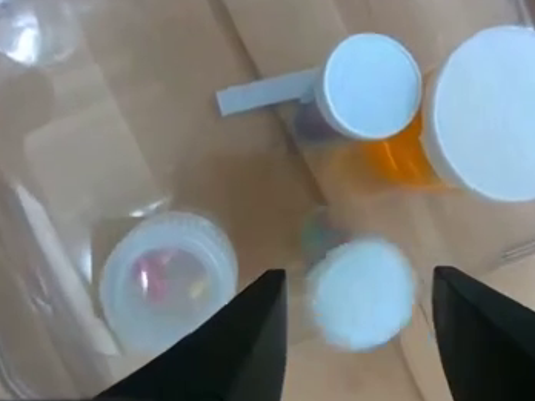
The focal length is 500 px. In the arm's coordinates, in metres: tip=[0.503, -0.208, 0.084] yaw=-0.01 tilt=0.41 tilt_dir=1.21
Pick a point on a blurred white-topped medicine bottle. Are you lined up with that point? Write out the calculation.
Blurred white-topped medicine bottle: pixel (362, 294)
Spot straight below the gripper: (362, 288)
Gap right in the picture ≈ 0.000 m
Gap up in the picture ≈ -0.001 m
Picture right, in the arm's axes = (cos(yaw), sin(yaw)) = (cos(-0.01), sin(-0.01)) = (1.000, -0.010)
Picture up, in the arm's axes = (-sin(yaw), cos(yaw)) = (0.010, 1.000)
Move = gap right × picture right + gap up × picture up = 0.000 × (1.000, -0.010) + (-0.001) × (0.010, 1.000) = (0.000, -0.001) m
Goal = tip + move = (0.503, -0.208) + (0.000, -0.001) = (0.503, -0.209) m
Length of the move = √(0.000² + (-0.001)²) = 0.001 m
Lined up (within 0.02 m)? 0.001 < 0.02, so yes
